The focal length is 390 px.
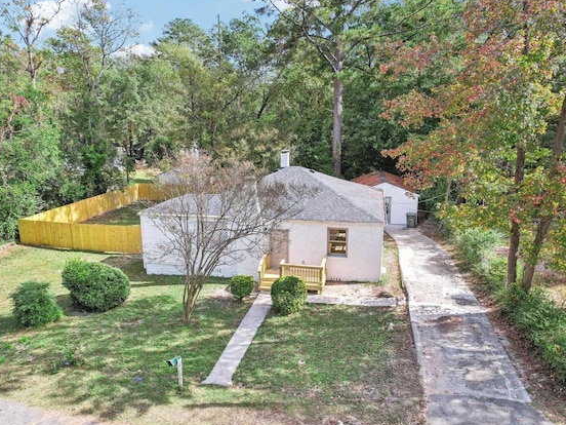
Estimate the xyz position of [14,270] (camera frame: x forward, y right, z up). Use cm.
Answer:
(1560, -1096, -237)

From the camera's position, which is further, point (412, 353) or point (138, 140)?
point (138, 140)

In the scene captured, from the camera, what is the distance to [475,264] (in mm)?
14817

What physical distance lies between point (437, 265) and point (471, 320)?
510cm

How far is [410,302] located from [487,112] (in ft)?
19.4

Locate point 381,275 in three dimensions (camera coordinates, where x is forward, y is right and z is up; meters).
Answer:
(14.88, 3.73, -2.38)

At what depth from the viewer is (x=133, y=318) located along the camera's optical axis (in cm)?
1136

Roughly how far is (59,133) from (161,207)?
41.9 feet

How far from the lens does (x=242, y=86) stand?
25.6m

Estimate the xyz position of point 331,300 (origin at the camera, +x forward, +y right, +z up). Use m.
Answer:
(12.84, 1.59, -2.87)

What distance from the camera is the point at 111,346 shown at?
954cm

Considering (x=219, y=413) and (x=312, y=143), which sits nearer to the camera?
(x=219, y=413)

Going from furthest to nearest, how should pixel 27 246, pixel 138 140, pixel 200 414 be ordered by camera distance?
pixel 138 140
pixel 27 246
pixel 200 414

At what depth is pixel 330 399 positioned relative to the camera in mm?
7409

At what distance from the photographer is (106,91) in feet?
95.2

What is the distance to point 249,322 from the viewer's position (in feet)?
36.7

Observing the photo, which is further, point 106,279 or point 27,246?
point 27,246

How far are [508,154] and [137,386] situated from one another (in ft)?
36.3

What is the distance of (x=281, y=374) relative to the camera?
842 cm

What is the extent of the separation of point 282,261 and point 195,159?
488 centimetres

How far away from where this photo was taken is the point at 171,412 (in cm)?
701

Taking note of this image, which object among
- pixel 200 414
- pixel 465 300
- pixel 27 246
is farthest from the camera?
pixel 27 246

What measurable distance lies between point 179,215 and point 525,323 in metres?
9.84
